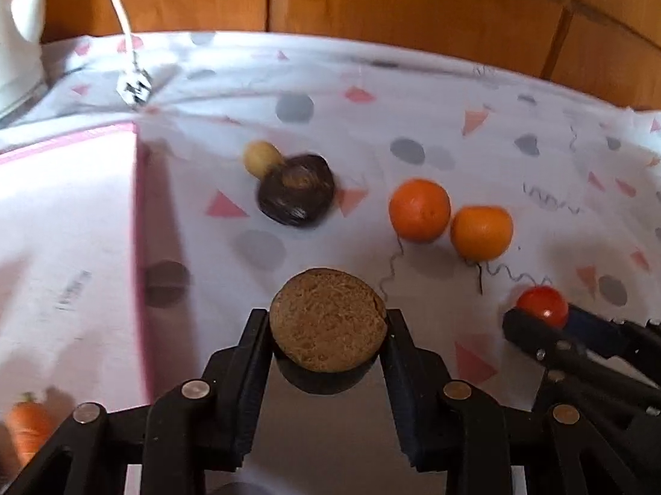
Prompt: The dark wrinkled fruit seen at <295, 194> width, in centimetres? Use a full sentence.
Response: From the image, the width of the dark wrinkled fruit seen at <295, 194> is estimated at 4.6 centimetres.

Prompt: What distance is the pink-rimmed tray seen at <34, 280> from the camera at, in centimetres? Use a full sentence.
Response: Measured from the camera, the pink-rimmed tray seen at <34, 280> is 16.2 centimetres away.

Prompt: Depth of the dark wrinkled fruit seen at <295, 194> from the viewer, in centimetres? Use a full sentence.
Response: From the viewpoint of this photo, the dark wrinkled fruit seen at <295, 194> is 21.4 centimetres away.

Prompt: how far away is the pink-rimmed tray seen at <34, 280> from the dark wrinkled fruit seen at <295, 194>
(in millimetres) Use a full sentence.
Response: A string stretched from the dark wrinkled fruit seen at <295, 194> to the pink-rimmed tray seen at <34, 280> would measure 166 millimetres.

